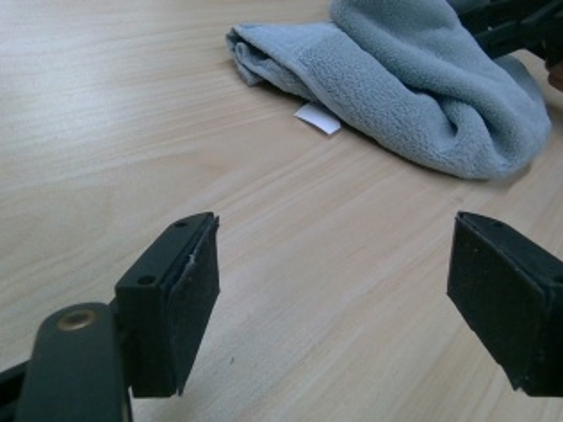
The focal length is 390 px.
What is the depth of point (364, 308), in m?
0.175
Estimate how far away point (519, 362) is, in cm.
7.4
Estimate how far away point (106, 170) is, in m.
0.180
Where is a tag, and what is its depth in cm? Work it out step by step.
Pixel: (318, 116)
Edge pixels: (302, 107), (339, 129)
Size in pixels = sqrt((339 - 302)^2 + (129 - 107)^2) = 43 px
Actual size: about 2.9 cm
Distance from the camera = focal length * actual size / size in pixels = 390 * 2.9 / 43 = 26.3 cm
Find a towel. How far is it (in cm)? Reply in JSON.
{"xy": [417, 81], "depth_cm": 26.3}
